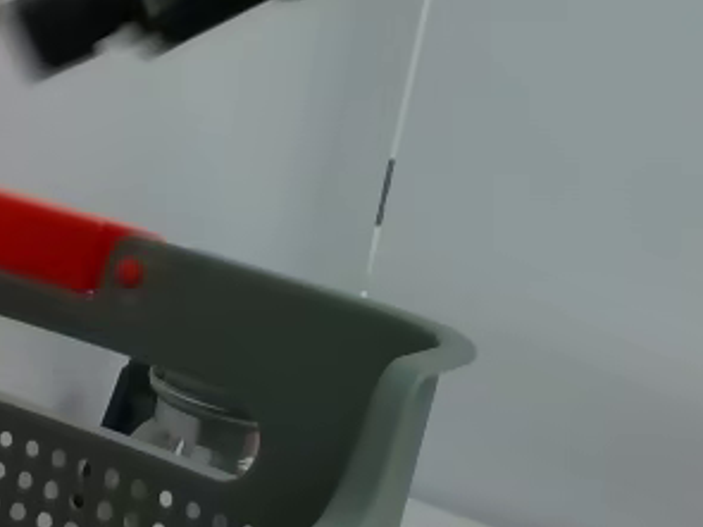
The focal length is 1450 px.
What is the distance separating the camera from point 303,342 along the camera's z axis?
16.15 inches

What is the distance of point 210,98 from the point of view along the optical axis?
0.727 metres

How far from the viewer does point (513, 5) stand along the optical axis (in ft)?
2.945

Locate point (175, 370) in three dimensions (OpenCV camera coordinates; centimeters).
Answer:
(-5.2, 3.2, 43.2)

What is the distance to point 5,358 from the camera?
0.645 metres

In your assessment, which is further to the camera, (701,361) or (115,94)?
(701,361)

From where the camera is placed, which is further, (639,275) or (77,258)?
(639,275)

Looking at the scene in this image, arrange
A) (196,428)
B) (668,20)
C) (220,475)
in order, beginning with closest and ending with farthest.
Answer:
(220,475)
(196,428)
(668,20)

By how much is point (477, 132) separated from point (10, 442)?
1.659 feet

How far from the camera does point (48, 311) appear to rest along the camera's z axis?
451 mm

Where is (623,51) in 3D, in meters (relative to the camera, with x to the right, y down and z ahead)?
(0.165, -0.129, 0.876)

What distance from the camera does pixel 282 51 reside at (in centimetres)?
78.3

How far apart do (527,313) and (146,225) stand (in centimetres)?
29.5

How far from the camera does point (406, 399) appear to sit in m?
0.321

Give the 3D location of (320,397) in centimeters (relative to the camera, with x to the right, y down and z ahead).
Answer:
(-0.9, 3.7, 40.8)

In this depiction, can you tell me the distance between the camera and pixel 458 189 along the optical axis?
0.916 m

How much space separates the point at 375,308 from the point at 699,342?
0.514 m

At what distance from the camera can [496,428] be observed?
3.003 ft

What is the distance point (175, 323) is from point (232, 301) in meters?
0.021

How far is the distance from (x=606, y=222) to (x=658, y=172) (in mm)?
44

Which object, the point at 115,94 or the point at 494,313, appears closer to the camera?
the point at 115,94

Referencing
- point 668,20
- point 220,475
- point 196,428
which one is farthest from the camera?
point 668,20
